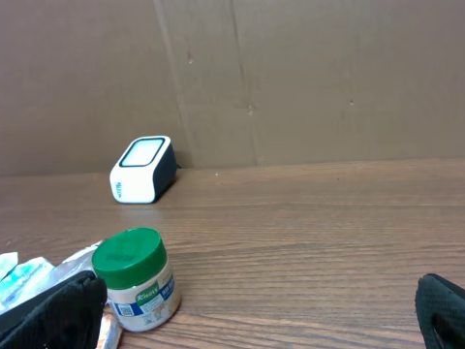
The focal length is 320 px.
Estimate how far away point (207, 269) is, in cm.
38.5
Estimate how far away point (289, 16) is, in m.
0.521
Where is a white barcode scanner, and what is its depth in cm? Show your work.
Pixel: (143, 173)
Endpoints: (112, 169), (175, 169)
Size in pixels = 175 − 112 = 63 px
Physical size ≈ 11.6 cm
Distance = focal length × physical size / size in pixels = 320 × 11.6 / 63 = 58.9 cm
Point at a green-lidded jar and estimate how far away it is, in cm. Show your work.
Pixel: (130, 256)
Endpoints: (119, 234), (156, 326)
Size in pixels = √((156 − 119)² + (326 − 234)²) = 99 px
Physical size ≈ 9.9 cm
Distance = focal length × physical size / size in pixels = 320 × 9.9 / 99 = 32.0 cm
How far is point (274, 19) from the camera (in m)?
0.528
